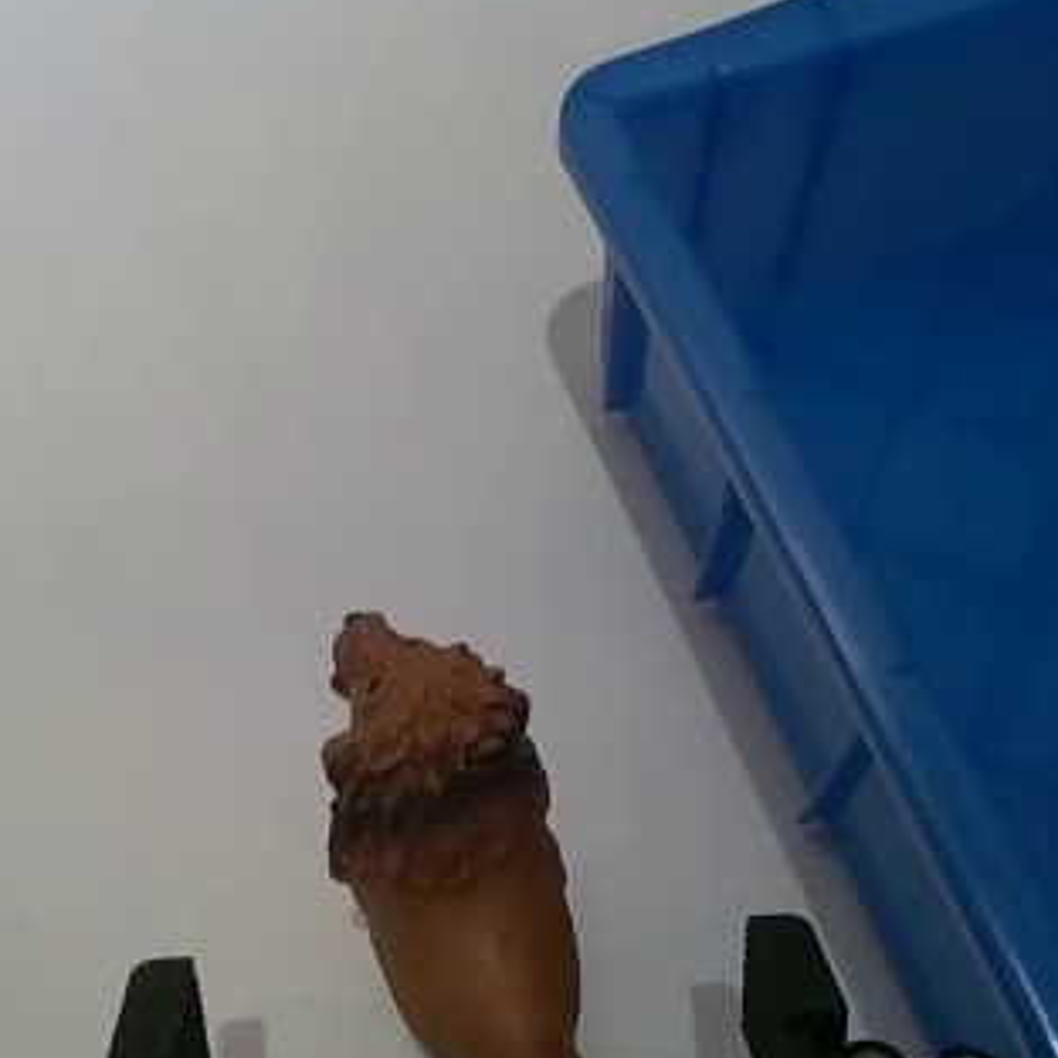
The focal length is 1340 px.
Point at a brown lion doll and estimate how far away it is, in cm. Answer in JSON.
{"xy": [442, 849], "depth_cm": 16.7}
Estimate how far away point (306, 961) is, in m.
0.228
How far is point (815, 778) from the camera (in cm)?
22.7
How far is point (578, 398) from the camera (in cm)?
27.7
